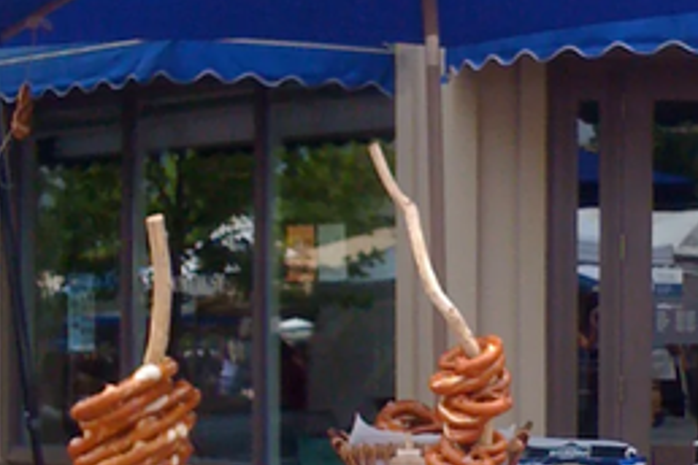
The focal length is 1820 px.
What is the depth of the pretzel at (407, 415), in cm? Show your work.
Edge pixels: (376, 414), (440, 425)
Physical size ≈ 15.4 cm
Apparent size = sqrt((440 - 376)^2 + (425 - 414)^2) = 65 px
Depth = focal length * physical size / apparent size = 1820 * 15.4 / 65 = 431.2 cm
